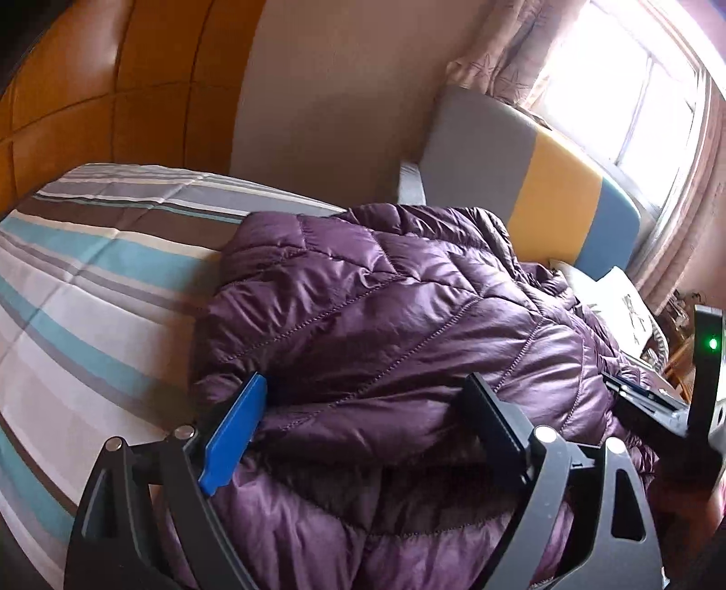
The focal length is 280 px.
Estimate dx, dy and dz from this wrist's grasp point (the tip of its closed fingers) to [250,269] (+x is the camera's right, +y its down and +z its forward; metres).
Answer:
(-0.062, -0.054, 0.018)

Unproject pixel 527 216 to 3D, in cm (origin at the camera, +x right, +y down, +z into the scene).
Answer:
(60.9, -32.4, 86.5)

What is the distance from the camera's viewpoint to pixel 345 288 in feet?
0.451

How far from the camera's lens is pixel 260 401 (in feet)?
0.339

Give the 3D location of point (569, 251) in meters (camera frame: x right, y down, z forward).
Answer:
(0.843, -0.216, 0.894)

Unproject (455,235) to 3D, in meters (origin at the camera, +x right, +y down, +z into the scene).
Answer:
(0.086, -0.064, 0.242)

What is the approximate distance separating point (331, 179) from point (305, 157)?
0.174m

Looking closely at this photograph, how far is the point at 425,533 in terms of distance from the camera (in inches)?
3.38

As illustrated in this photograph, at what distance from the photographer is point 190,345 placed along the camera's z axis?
5.86 inches

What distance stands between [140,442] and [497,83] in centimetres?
131.6

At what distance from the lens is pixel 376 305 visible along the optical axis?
5.08 inches

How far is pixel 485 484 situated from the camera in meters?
0.100

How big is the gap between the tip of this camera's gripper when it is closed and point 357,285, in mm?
45

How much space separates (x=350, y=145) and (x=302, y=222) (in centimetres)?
117.7

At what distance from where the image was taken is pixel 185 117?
802mm

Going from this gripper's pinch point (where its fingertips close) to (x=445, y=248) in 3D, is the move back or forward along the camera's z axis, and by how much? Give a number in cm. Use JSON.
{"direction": "forward", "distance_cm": 7.6}

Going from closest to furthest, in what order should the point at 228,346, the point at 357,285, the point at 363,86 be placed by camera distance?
1. the point at 228,346
2. the point at 357,285
3. the point at 363,86

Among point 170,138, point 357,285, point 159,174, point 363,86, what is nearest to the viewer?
point 357,285

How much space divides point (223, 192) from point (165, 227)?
0.335 ft

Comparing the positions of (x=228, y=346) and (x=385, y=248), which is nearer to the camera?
(x=228, y=346)

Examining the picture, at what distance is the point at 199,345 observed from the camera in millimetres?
119

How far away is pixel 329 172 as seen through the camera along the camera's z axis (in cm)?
124.5

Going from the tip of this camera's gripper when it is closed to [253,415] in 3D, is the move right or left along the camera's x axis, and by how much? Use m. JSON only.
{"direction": "left", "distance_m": 0.041}

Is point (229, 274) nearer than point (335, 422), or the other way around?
point (335, 422)

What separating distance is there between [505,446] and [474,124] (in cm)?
101.5

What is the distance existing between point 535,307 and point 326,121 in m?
1.300

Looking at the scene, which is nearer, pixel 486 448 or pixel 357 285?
pixel 486 448
